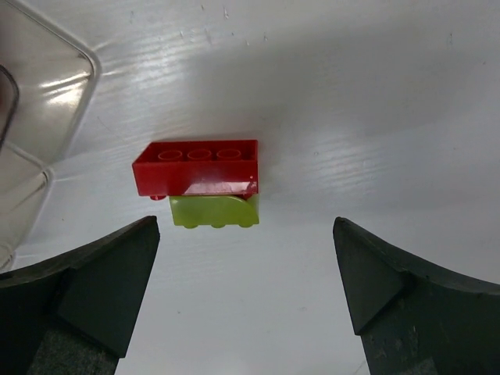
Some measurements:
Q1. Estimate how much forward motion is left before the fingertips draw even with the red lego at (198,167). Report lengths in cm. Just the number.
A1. 2.4

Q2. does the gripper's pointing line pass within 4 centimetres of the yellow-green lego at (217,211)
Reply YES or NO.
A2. YES.

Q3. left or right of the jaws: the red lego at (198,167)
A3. left

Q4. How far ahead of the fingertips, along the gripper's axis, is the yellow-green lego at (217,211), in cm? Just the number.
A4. 1.5

